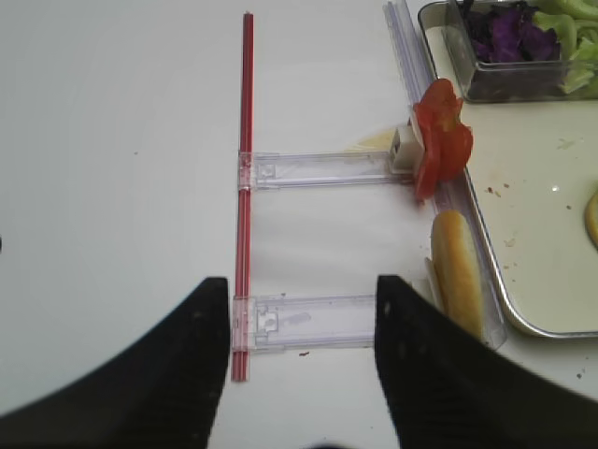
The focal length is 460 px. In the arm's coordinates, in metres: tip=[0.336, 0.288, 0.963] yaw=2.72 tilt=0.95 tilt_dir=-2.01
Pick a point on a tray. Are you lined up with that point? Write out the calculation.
Tray: at (533, 167)
Where the gripper would land if lowered straight down: (294, 424)
Offset right in the picture ≈ 0.211 m
Offset up in the picture ≈ 0.202 m
Picture right, in the arm's axes = (cos(yaw), sin(yaw)) = (cos(2.72), sin(2.72)) = (-0.912, 0.409)
Picture up, in the arm's axes = (-sin(yaw), cos(yaw)) = (-0.409, -0.912)
Move = offset right × picture right + offset up × picture up = 0.211 × (-0.912, 0.409) + 0.202 × (-0.409, -0.912) = (-0.275, -0.098) m
Target = tip + move = (0.336, 0.288) + (-0.275, -0.098) = (0.061, 0.190) m
Distance to move = √((-0.275)² + (-0.098)²) = 0.292 m
Lined up (within 0.02 m)? 0.292 ≥ 0.02, so no
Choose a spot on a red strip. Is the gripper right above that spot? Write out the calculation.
Red strip: at (239, 371)
Where the gripper would land if lowered straight down: (294, 424)
Offset right in the picture ≈ -0.038 m
Offset up in the picture ≈ 0.032 m
Picture right, in the arm's axes = (cos(yaw), sin(yaw)) = (cos(2.72), sin(2.72)) = (-0.912, 0.409)
Picture up, in the arm's axes = (-sin(yaw), cos(yaw)) = (-0.409, -0.912)
Move = offset right × picture right + offset up × picture up = -0.038 × (-0.912, 0.409) + 0.032 × (-0.409, -0.912) = (0.022, -0.045) m
Target = tip + move = (0.336, 0.288) + (0.022, -0.045) = (0.358, 0.243) m
Distance to move = √(0.022² + (-0.045)²) = 0.050 m
Lined up (within 0.02 m)? 0.050 ≥ 0.02, so no
